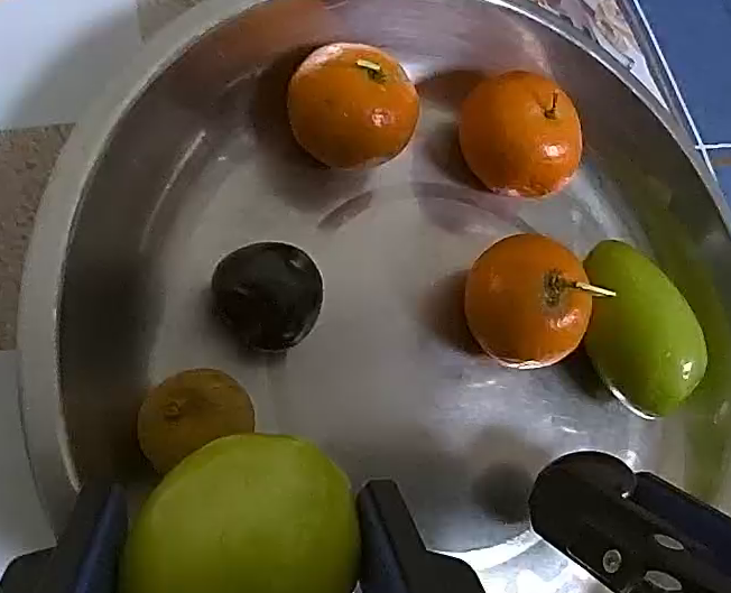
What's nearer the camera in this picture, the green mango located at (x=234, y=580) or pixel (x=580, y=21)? Going with the green mango located at (x=234, y=580).
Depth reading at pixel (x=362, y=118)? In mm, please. Close to 179 mm.
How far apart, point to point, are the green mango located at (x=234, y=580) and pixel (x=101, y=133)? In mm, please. About 99 mm, straight-line.
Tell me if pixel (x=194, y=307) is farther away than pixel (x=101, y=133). Yes.
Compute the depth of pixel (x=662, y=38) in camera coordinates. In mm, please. It's roughly 299 mm from the lens.
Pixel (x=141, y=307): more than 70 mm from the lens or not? Yes.
